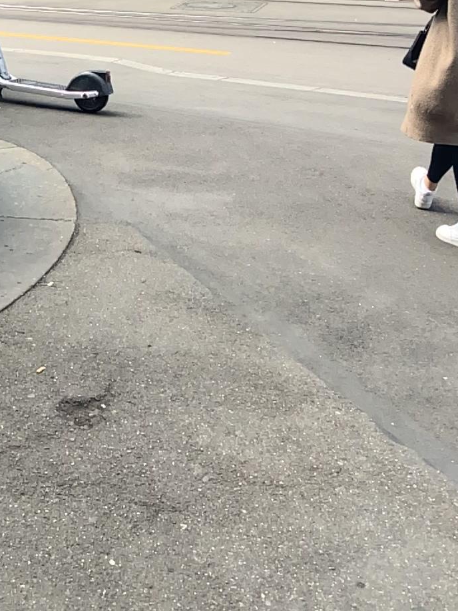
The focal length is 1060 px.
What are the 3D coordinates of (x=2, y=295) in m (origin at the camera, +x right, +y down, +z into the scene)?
(-0.79, -0.03, 3.72)

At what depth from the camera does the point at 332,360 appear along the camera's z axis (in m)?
3.54

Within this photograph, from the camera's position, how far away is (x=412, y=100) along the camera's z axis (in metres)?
4.57

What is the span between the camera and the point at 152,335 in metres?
3.58

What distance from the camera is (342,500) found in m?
2.76

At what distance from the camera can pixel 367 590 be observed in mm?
2440

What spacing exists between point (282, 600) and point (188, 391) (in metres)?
0.97

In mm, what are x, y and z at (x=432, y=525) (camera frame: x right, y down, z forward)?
(486, 523, 2701)

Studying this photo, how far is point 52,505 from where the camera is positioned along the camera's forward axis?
8.57ft

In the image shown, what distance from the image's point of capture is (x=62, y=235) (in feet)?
14.2

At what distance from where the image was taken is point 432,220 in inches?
193

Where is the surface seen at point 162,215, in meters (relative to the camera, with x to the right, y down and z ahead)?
(-0.29, -0.39, 4.69)

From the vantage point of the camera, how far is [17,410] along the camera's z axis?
3.02m
